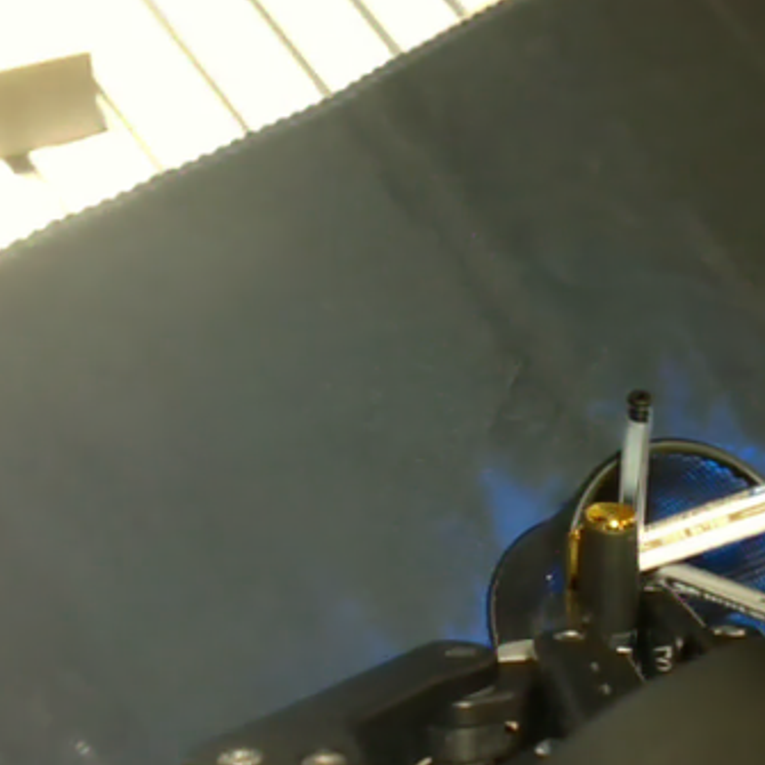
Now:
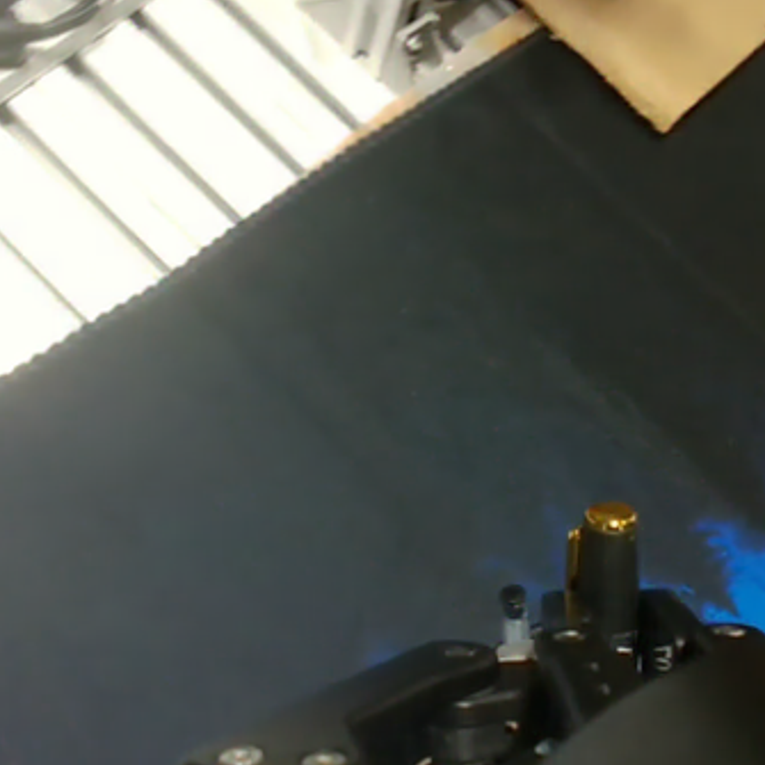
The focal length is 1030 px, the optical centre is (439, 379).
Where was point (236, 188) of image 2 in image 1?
[397, 21]
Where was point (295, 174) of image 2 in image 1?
[458, 15]
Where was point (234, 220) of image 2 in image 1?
[394, 52]
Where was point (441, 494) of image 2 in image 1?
[567, 337]
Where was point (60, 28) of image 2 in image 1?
out of view
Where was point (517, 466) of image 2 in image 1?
[643, 322]
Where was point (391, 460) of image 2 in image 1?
[522, 298]
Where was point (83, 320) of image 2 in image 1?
[247, 129]
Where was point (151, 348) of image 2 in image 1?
[308, 162]
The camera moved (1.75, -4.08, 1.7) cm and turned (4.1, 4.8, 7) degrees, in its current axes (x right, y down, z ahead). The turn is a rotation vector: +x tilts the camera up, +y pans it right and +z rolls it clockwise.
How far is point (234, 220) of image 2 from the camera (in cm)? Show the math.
Match in image 1: (394, 52)
Lens distortion: small
With the camera's turn undone = (394, 52) rotated by (-4.1, -4.8, -7) degrees = (274, 142)
Parallax in y = 142 − 220 = -78 px
Pixels from centre = 142 − 379 = -237 px
Depth = (focal length × move down − pixels from centre × move ahead) ÷ parallax = (1030 × (-4.08) − (-237) × 1.7) ÷ (-78) = (-4202.4 − (-402.9)) ÷ (-78) = -3799.5 ÷ (-78) = 48.7 cm
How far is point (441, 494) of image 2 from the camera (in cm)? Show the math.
Match in image 1: (567, 337)
Lens distortion: small
With the camera's turn undone = (567, 337) rotated by (-4.1, -4.8, -7) degrees = (479, 401)
Parallax in y = 401 − 494 = -93 px
Pixels from centre = 401 − 379 = 22 px
Depth = (focal length × move down − pixels from centre × move ahead) ÷ parallax = (1030 × (-4.08) − 22 × 1.7) ÷ (-93) = (-4202.4 − 37.4) ÷ (-93) = -4239.8 ÷ (-93) = 45.6 cm
